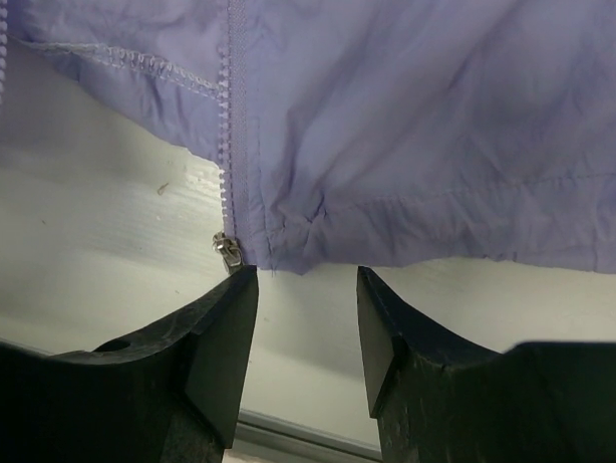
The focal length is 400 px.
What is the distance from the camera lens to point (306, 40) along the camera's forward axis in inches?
4.44

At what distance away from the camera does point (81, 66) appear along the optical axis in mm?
130

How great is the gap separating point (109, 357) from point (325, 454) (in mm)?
184

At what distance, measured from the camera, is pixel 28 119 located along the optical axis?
0.481 feet

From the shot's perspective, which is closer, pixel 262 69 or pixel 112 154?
pixel 262 69

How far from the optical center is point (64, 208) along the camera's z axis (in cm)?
16.4

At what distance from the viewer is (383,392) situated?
0.291 feet

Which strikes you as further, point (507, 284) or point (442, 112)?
point (507, 284)

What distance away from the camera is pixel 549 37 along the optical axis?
0.368 feet

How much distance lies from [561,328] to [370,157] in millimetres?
115

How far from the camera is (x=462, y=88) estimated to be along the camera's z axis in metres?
0.12

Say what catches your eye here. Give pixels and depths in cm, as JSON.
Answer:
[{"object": "jacket", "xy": [412, 108], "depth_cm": 12.3}, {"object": "small metal zipper slider", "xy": [225, 250], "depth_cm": 16.0}]

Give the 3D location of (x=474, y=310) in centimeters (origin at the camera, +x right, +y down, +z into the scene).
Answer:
(7.1, 3.4, 16.5)

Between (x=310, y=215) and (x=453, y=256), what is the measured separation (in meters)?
0.06

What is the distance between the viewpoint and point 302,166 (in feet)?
0.44

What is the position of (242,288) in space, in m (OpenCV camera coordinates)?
(-0.020, 0.017, 0.122)

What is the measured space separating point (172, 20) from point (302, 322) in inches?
4.97
